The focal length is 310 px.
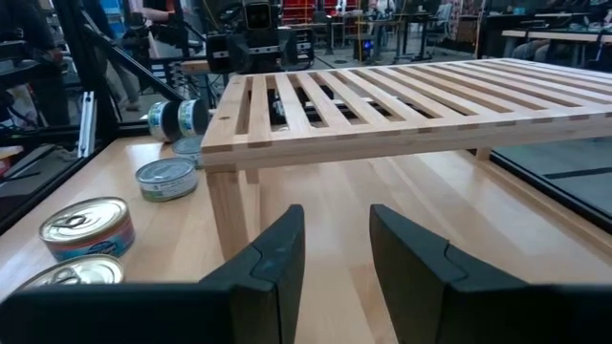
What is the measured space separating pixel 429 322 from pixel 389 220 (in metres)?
0.033

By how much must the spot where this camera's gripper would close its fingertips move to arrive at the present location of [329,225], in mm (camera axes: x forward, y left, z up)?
(264, -18, -46)

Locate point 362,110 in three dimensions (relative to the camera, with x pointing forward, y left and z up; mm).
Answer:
(239, -44, 47)

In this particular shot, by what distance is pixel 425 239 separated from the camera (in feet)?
0.256

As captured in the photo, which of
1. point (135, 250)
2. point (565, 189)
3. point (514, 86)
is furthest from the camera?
point (565, 189)

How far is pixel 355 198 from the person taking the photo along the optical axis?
424mm

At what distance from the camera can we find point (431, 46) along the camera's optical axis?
4.245 m

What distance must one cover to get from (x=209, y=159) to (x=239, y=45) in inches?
14.59

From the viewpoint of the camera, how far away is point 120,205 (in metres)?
0.377

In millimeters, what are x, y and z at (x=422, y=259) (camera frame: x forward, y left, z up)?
(67, -25, -19)

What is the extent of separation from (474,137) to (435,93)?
0.292ft

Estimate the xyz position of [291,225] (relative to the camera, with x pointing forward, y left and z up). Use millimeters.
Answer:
(88, 4, -16)

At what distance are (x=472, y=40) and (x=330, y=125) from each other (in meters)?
4.446

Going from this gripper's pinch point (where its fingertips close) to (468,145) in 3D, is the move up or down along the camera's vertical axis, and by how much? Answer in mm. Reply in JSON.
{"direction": "up", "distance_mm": 36}

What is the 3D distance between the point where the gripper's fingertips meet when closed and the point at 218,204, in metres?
0.122

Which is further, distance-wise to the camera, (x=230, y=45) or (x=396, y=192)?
(x=230, y=45)

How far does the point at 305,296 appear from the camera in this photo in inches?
10.99

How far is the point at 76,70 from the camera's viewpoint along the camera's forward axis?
2.276 ft

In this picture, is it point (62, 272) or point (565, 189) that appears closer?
point (62, 272)

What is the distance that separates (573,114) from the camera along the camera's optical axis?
215 mm

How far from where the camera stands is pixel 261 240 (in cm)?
7.9

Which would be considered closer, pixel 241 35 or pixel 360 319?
pixel 360 319

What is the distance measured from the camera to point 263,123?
0.224m

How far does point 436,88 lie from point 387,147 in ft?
0.446

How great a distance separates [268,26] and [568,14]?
3.947 m

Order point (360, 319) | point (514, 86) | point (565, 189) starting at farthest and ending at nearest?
point (565, 189) → point (514, 86) → point (360, 319)

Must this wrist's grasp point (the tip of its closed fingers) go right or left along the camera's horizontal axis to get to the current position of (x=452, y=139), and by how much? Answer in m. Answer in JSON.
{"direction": "right", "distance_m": 0.088}
